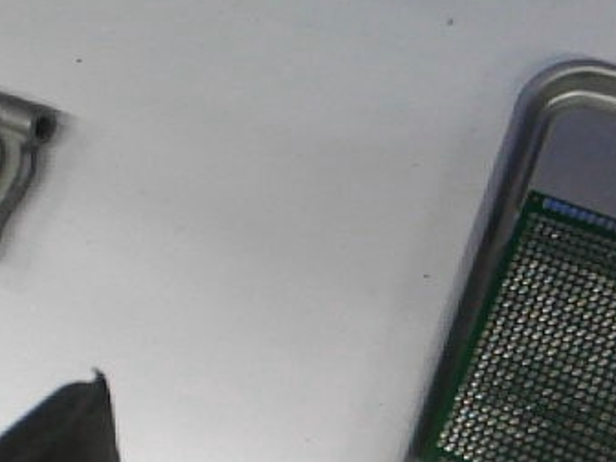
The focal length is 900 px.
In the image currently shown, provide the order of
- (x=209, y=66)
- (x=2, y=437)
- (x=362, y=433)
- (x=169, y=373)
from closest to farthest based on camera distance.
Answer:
(x=2, y=437) → (x=362, y=433) → (x=169, y=373) → (x=209, y=66)

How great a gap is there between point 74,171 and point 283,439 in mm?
111

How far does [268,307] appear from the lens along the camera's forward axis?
0.871ft

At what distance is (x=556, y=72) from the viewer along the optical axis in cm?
25.1

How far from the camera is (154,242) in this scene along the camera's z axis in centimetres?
28.1

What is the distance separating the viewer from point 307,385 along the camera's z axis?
10.06 inches

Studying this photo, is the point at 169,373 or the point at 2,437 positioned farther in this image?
the point at 169,373

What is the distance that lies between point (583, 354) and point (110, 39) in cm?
18.5

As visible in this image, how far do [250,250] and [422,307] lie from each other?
55 millimetres

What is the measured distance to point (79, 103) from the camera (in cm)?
30.4

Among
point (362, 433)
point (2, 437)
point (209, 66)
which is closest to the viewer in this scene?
point (2, 437)

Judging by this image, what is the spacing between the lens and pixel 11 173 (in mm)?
292

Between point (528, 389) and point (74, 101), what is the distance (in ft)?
0.570

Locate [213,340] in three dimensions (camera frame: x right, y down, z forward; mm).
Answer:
(-27, 32, 267)

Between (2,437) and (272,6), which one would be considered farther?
(272,6)

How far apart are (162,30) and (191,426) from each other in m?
0.130

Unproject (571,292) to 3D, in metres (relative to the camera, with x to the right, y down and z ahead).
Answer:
(0.071, 0.017, 0.239)

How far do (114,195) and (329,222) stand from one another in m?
0.071

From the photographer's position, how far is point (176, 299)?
274 mm

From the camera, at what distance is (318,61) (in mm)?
285

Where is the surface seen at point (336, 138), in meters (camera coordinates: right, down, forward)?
(0.009, -0.028, 0.275)

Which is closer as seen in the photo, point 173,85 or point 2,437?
point 2,437

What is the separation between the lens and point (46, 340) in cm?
28.2
